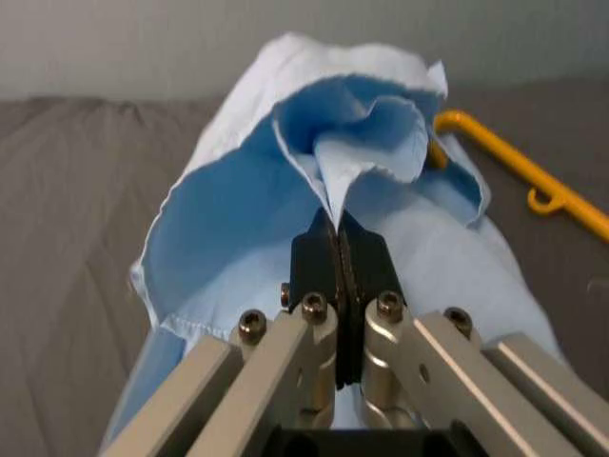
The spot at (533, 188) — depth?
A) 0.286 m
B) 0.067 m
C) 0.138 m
A)
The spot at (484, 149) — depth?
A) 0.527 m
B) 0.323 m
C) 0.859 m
B)
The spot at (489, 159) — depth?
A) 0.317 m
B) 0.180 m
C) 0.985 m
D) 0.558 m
A)
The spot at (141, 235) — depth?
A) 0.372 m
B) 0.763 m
A)
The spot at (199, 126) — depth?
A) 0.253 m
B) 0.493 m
B)
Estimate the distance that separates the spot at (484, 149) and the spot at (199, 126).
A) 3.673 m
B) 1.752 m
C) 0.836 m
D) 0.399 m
D)
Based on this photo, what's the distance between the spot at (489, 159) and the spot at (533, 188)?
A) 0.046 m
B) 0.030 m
A)
